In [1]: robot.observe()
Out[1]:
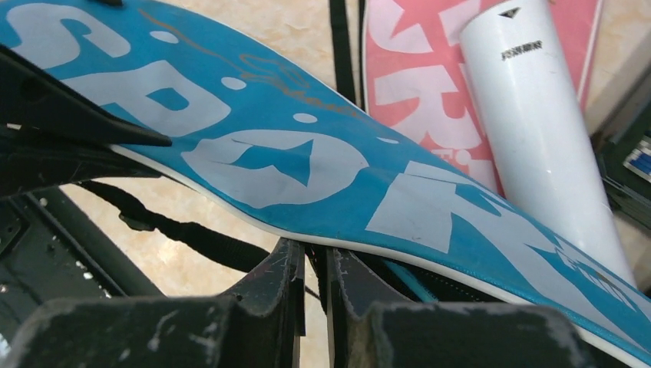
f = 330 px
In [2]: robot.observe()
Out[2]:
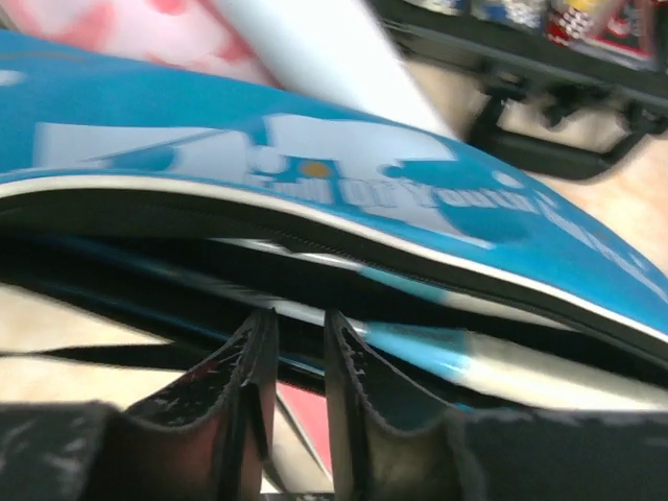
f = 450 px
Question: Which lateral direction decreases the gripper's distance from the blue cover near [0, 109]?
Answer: Left.

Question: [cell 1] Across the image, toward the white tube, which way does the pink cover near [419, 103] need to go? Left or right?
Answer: Right.

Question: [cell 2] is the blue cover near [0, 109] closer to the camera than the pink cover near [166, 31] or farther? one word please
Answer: Closer.

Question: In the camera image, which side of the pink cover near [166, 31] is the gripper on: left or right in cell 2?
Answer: Right.

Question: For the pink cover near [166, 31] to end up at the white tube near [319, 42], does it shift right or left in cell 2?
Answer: Right.

